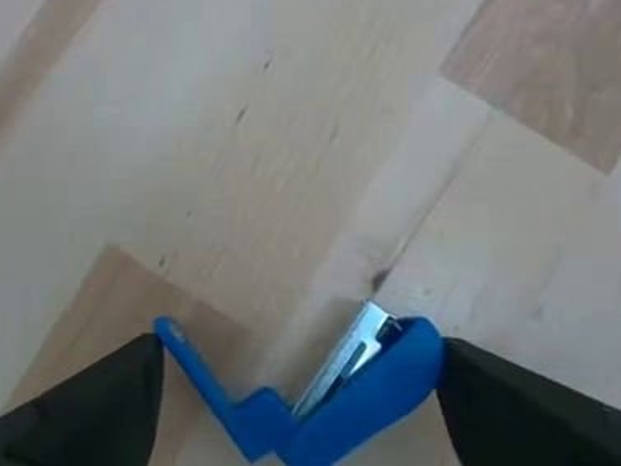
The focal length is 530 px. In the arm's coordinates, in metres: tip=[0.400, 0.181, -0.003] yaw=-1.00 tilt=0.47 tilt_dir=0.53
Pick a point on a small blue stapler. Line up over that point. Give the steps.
Small blue stapler: at (303, 404)
Where the gripper would land: (299, 355)
Error right in the image ≈ 0.001 m
Error up in the image ≈ -0.010 m
Image right, in the arm's axes = (cos(yaw), sin(yaw)) = (cos(-1.00), sin(-1.00)) = (0.540, -0.841)
Image up, in the arm's axes = (-sin(yaw), cos(yaw)) = (0.841, 0.540)
Move = error right · image right + error up · image up = 0.001 · (0.540, -0.841) + (-0.010) · (0.841, 0.540) = (-0.008, -0.006) m
Target = tip + move = (0.400, 0.181) + (-0.008, -0.006) = (0.392, 0.175) m
Length of the move = √((-0.008)² + (-0.006)²) = 0.010 m
Lined up to begin with (within 0.02 m)? 0.010 < 0.02, so yes
